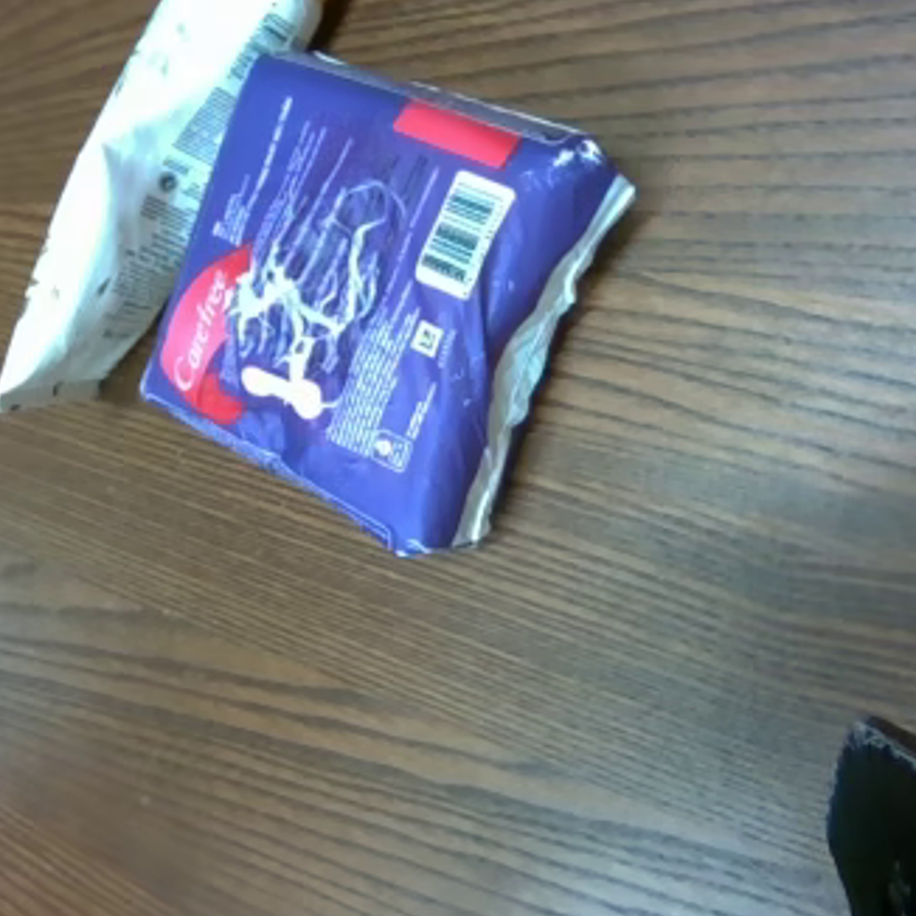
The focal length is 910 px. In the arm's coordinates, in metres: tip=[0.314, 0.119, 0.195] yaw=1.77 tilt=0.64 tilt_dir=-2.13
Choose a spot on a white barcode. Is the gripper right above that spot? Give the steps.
White barcode: pixel (479, 200)
Going straight down, the gripper lands at: (710, 546)
Gap right in the picture ≈ -0.054 m
Gap up in the picture ≈ 0.099 m
Picture right, in the arm's axes = (cos(yaw), sin(yaw)) = (cos(1.77), sin(1.77)) = (-0.198, 0.980)
Picture up, in the arm's axes = (-sin(yaw), cos(yaw)) = (-0.980, -0.198)
Move = gap right × picture right + gap up × picture up = -0.054 × (-0.198, 0.980) + 0.099 × (-0.980, -0.198) = (-0.086, -0.073) m
New position = tip + move = (0.314, 0.119) + (-0.086, -0.073) = (0.228, 0.046) m
Distance to move = √((-0.086)² + (-0.073)²) = 0.113 m
Lined up (within 0.02 m)? 0.113 ≥ 0.02, so no
